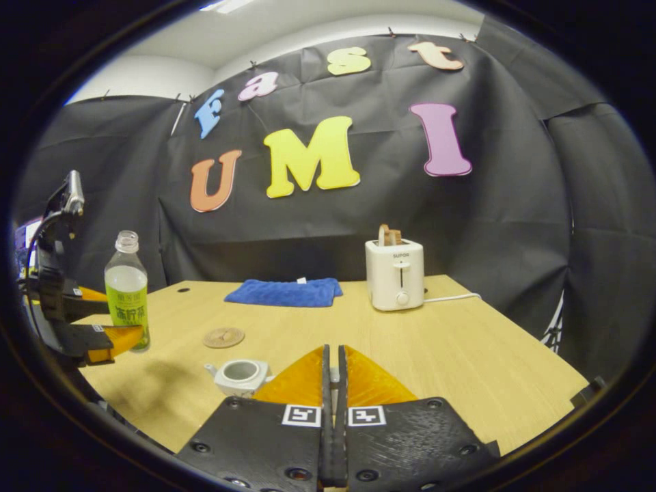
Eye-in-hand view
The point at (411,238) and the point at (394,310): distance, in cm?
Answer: 33.0 cm
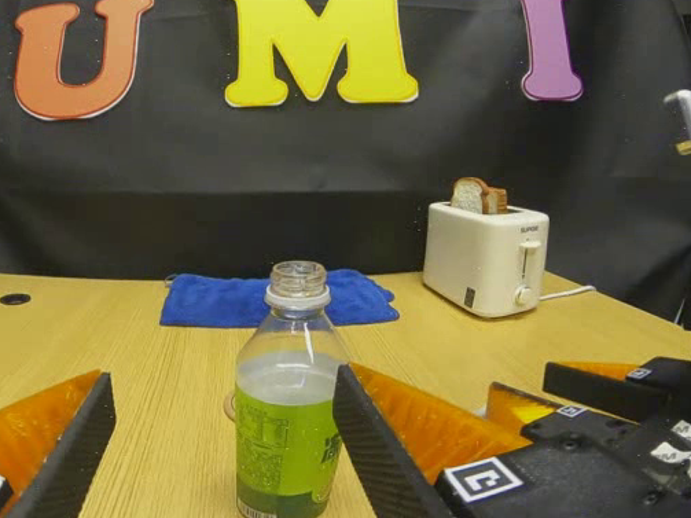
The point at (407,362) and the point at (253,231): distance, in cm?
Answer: 38.1 cm
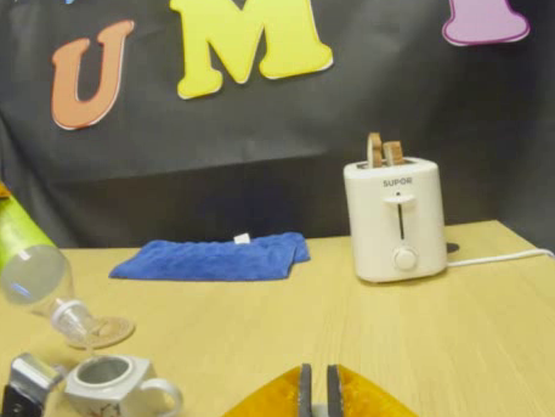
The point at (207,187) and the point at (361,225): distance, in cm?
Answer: 47.6 cm
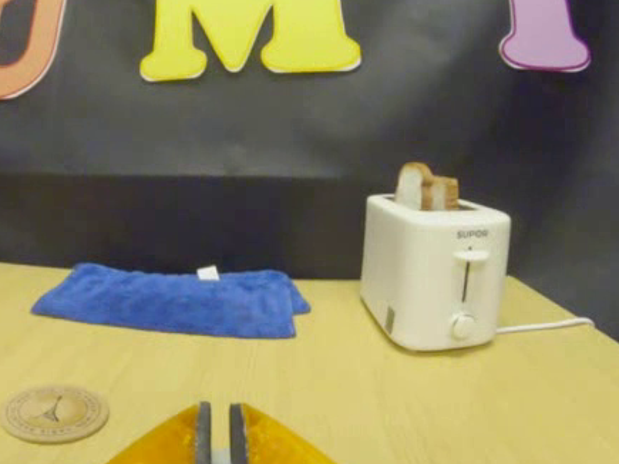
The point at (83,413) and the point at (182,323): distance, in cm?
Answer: 22.3 cm
